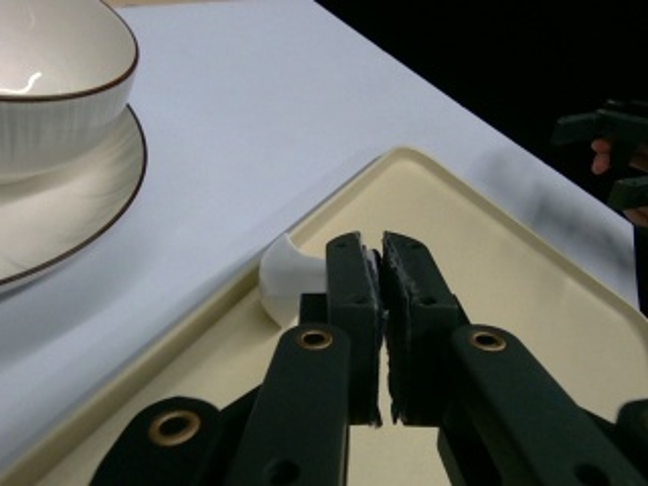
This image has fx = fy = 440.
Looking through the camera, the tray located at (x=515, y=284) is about 0.327m away.
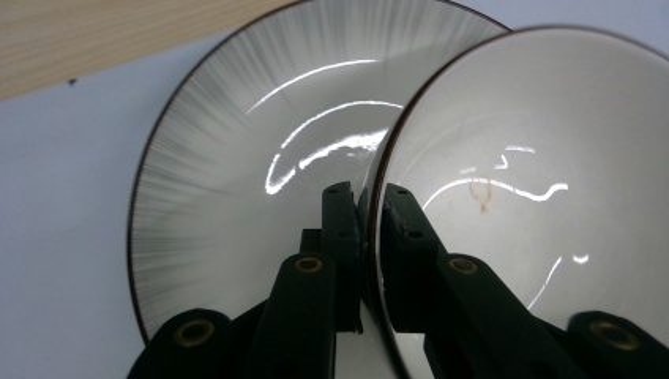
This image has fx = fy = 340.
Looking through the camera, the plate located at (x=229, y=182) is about 0.133m away.
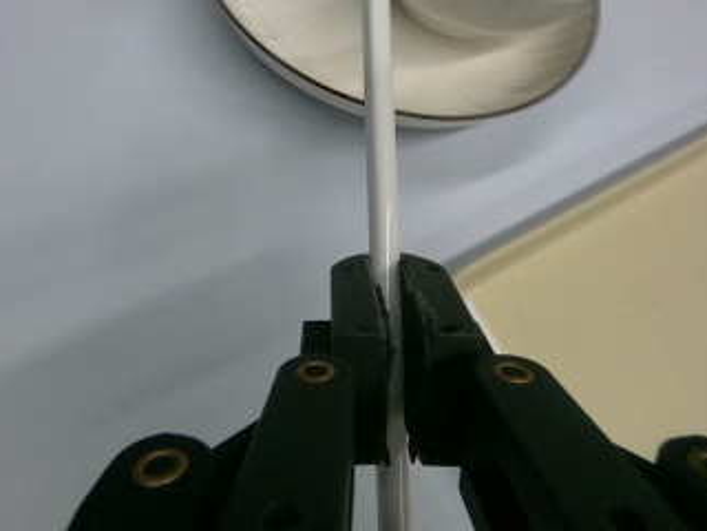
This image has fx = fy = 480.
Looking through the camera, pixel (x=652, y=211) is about 0.224m away.
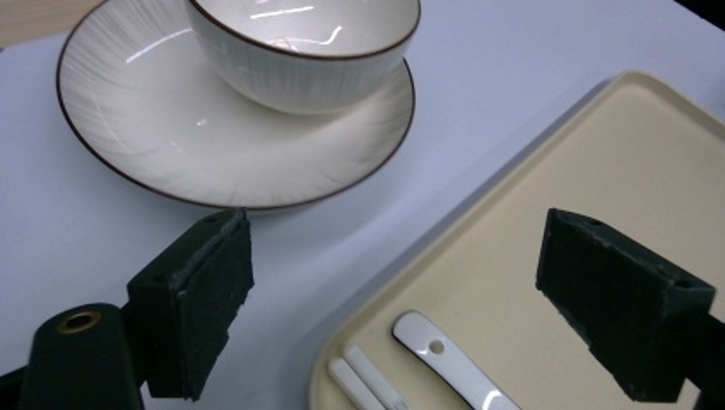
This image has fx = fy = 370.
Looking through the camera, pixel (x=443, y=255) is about 0.201m away.
